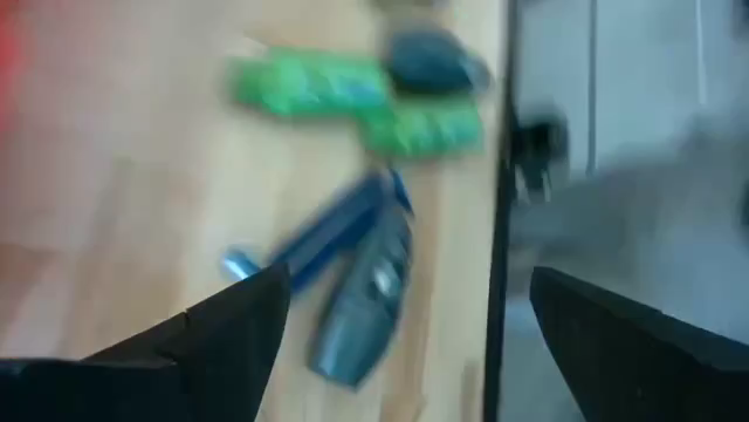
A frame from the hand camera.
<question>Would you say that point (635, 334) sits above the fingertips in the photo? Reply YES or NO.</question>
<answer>NO</answer>
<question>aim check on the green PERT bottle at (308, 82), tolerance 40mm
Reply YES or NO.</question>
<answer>NO</answer>
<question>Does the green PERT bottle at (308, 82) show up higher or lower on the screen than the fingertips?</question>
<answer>higher</answer>
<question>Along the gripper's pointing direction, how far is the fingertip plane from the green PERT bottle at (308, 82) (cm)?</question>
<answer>17.0</answer>
